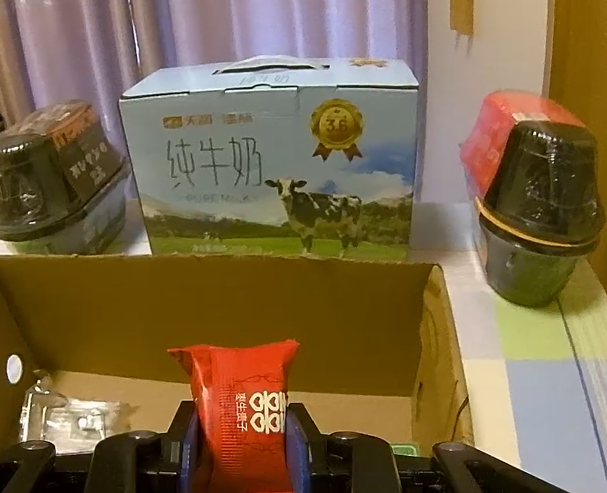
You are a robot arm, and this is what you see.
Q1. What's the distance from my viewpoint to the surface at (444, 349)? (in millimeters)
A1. Approximately 249 millimeters

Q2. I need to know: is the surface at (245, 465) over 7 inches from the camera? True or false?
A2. False

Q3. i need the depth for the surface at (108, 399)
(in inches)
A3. Approximately 14.5 inches

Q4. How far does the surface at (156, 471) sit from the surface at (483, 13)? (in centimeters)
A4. Approximately 88.6 centimeters

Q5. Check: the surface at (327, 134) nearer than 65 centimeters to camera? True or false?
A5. True

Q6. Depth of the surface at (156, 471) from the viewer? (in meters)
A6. Approximately 0.086 meters

